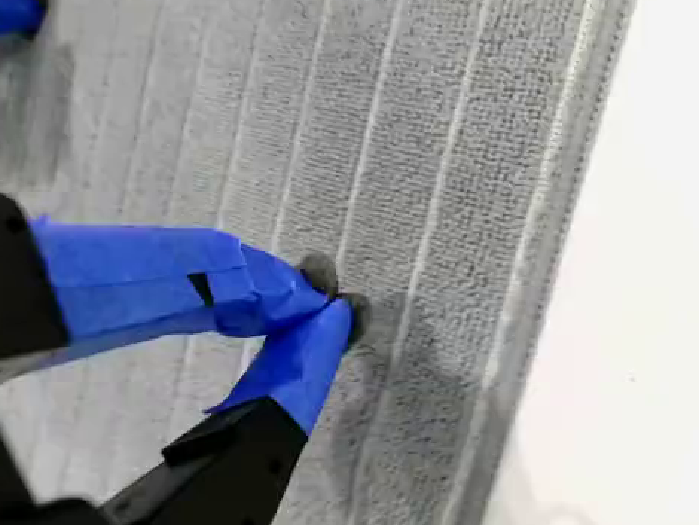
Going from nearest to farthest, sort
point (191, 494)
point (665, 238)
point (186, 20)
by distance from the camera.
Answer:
point (191, 494), point (665, 238), point (186, 20)

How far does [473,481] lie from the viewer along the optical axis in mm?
151

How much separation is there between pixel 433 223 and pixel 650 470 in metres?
0.07

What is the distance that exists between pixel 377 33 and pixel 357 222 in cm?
4.8

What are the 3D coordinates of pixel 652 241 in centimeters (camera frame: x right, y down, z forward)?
(6.0, -0.4, 13.1)

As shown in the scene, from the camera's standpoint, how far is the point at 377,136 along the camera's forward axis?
16.7cm

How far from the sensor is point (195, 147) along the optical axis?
8.27 inches

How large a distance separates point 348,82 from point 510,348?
0.08 metres

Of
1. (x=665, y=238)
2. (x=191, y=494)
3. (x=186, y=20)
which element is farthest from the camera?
(x=186, y=20)

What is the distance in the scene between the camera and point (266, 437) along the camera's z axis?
0.331ft

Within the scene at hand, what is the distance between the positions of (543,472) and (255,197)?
0.348 ft

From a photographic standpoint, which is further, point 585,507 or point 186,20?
point 186,20

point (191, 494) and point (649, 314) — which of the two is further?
point (649, 314)

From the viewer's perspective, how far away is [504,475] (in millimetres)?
149

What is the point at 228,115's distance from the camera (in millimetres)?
201

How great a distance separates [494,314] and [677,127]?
0.174 feet

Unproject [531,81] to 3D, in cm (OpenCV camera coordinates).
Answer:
(3.9, -3.9, 14.1)

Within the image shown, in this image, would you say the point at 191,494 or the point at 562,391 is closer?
the point at 191,494

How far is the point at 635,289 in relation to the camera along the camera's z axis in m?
0.13

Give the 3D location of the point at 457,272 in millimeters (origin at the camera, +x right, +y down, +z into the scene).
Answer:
(24, 2, 151)

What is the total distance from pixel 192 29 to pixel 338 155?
0.07 meters

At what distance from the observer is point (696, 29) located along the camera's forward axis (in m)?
0.12

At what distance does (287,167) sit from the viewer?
0.19 metres
